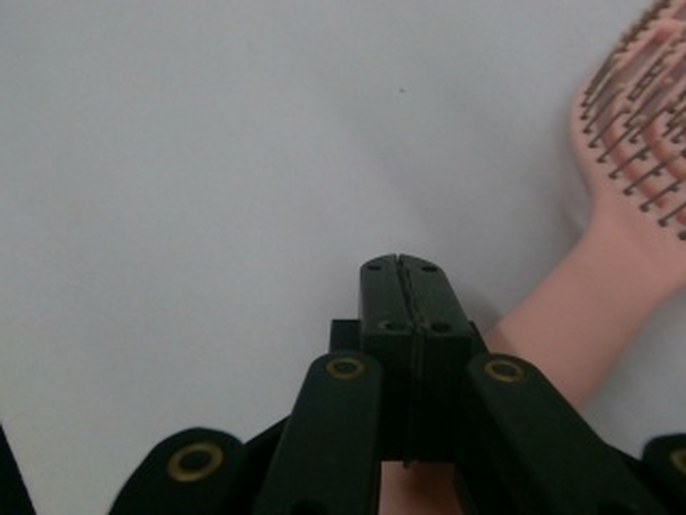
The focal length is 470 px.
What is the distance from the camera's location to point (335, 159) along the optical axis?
0.438ft

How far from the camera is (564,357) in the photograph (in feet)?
0.287

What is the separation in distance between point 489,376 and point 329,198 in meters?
0.076

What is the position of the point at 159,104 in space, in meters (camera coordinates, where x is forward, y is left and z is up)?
(0.145, 0.057, 0.048)

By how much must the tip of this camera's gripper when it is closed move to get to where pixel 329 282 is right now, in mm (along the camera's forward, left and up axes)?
(12, 14, 0)

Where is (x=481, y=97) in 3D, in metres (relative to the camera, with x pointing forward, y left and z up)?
(0.134, -0.040, 0.046)

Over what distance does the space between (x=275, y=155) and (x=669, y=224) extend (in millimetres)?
101

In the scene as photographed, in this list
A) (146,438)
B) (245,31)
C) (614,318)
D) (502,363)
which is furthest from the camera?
(245,31)

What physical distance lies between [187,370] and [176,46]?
4.03 inches

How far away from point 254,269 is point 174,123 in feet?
0.177

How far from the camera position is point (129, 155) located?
0.464 ft

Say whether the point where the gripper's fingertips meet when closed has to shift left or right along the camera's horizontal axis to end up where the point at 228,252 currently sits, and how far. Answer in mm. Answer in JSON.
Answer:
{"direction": "left", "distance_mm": 42}

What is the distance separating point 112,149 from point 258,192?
4.9cm

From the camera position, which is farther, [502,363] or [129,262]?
[129,262]

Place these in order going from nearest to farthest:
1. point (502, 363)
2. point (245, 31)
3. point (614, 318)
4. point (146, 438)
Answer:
point (502, 363)
point (614, 318)
point (146, 438)
point (245, 31)

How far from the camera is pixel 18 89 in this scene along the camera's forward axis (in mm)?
152

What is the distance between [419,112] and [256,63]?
54 millimetres

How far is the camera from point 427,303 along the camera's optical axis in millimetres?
82

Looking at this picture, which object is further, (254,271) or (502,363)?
(254,271)

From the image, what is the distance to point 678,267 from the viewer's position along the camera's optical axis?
0.361ft

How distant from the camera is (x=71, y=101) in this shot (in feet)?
0.488

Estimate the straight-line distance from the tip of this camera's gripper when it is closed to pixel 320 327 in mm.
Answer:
22

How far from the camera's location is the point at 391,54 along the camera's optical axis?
14.1 cm

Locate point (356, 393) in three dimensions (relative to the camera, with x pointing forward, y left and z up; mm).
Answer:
(64, -2, -19)

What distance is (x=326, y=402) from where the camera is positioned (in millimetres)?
63

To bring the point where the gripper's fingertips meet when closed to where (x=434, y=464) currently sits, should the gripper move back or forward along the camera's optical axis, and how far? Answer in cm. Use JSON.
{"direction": "back", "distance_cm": 3.2}
